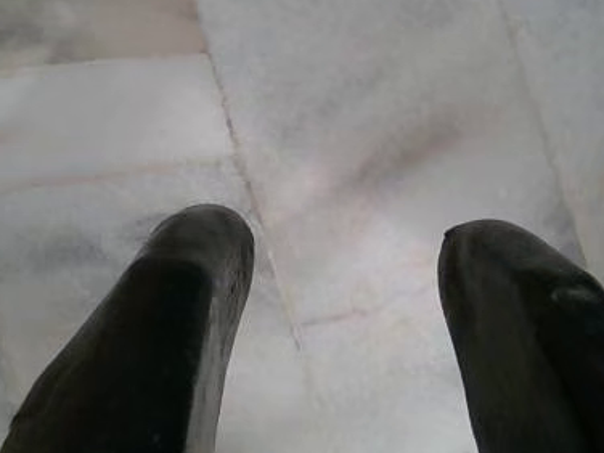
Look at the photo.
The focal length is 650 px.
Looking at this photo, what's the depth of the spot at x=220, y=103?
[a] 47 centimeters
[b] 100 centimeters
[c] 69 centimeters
[c]
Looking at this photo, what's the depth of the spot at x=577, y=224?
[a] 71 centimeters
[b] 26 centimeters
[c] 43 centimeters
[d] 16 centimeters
[a]
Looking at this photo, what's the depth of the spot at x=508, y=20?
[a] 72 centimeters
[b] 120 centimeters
[a]
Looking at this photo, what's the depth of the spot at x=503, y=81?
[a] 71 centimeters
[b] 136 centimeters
[a]
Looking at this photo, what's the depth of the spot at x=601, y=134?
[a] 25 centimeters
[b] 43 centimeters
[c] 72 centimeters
[c]
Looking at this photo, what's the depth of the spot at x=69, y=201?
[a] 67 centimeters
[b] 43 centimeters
[a]
